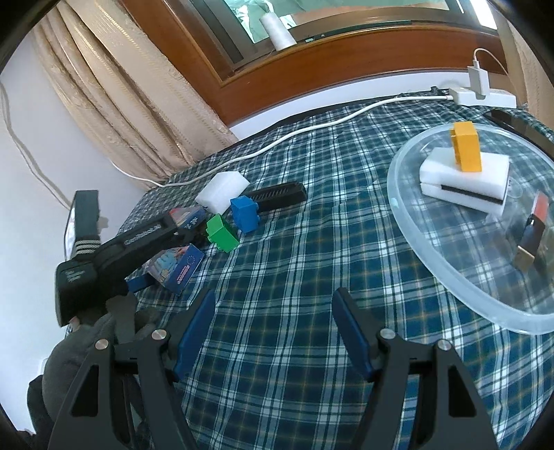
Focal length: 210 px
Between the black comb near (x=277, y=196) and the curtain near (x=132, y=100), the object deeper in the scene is the curtain.
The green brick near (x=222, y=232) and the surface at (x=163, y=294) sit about 11.9 cm from each other.
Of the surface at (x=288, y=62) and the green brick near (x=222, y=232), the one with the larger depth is the surface at (x=288, y=62).
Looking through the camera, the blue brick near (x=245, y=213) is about 22.5 cm away.
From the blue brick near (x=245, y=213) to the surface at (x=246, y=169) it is 15.6 cm.
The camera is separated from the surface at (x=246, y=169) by 35.0 cm.
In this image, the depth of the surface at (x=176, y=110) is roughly 41.7 cm.
